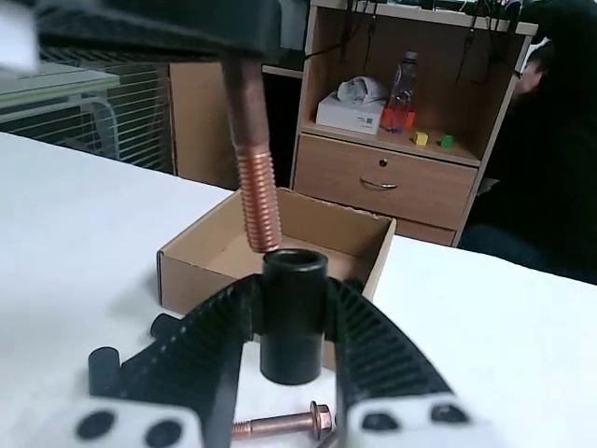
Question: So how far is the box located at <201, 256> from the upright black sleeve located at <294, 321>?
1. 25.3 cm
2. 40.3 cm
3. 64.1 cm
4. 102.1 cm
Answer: 1

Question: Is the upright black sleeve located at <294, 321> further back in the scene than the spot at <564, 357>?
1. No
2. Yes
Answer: 1

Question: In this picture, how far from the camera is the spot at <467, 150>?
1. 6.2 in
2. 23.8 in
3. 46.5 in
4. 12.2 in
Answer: 3

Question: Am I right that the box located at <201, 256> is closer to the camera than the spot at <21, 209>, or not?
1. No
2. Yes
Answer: 2

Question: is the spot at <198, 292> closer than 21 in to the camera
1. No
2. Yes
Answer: 2

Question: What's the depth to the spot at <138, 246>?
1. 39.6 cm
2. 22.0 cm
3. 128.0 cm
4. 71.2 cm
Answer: 1

